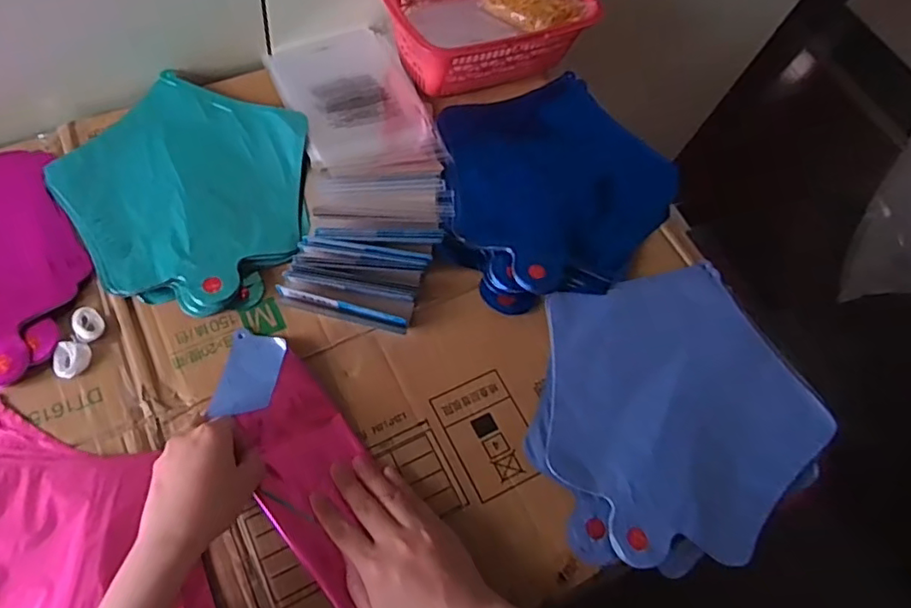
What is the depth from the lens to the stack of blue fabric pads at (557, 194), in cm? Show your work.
Edges: (443, 177), (678, 177)
Real size parallel to the image plane: about 23.0 cm
Size in pixels = 678 - 443 = 235 px
Focal length: about 590 px
Distance from the camera = focal length * real size / size in pixels = 590 * 23.0 / 235 = 57.7 cm
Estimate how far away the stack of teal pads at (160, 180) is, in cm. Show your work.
Edges: (44, 176), (304, 176)
Real size parallel to the image plane: about 24.1 cm
Size in pixels = 304 - 44 = 260 px
Distance from the camera = focal length * real size / size in pixels = 590 * 24.1 / 260 = 54.7 cm
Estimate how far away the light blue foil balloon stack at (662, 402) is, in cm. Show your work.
Edges: (676, 269), (676, 578)
Real size parallel to the image plane: about 26.0 cm
Size in pixels = 578 - 269 = 309 px
Distance from the camera = focal length * real size / size in pixels = 590 * 26.0 / 309 = 49.6 cm
